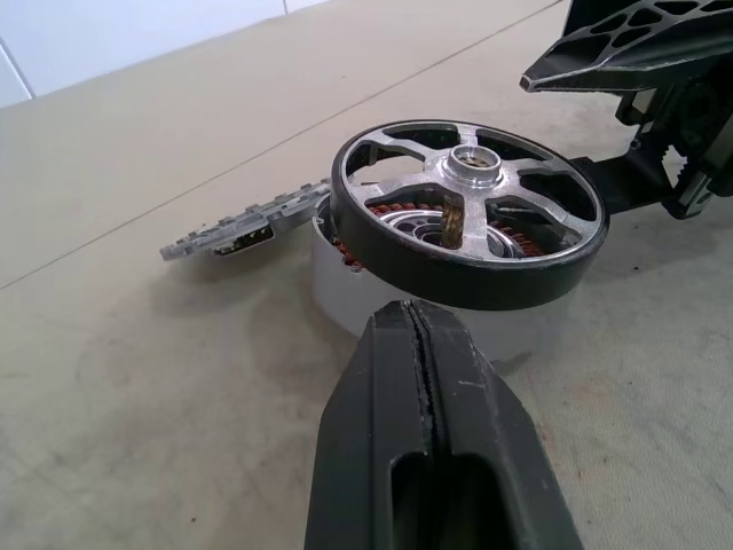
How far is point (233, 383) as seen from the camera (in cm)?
16.1

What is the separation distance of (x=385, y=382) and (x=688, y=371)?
5.73 inches

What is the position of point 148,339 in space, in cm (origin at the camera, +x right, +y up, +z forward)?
(-8.5, -2.4, 17.7)

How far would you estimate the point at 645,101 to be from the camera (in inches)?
6.31

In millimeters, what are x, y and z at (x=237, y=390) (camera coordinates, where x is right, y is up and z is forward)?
(-44, -39, 159)

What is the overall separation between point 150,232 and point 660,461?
23.7 centimetres

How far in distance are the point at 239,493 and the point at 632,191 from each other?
17.6 centimetres

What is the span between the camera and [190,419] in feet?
0.497

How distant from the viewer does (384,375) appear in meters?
0.066

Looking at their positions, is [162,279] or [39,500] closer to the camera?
[39,500]

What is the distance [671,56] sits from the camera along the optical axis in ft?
0.384

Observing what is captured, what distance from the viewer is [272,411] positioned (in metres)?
0.152

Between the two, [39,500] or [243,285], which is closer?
[39,500]

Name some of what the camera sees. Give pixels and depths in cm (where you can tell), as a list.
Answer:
- motor housing [344, 287]
- ribbed grey lid [241, 229]: 18.7 cm
- spoked rotor [470, 219]: 13.0 cm

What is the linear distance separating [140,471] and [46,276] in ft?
0.422

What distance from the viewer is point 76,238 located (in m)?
0.230

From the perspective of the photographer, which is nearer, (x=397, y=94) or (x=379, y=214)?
(x=379, y=214)

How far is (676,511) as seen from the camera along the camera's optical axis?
12.5 cm
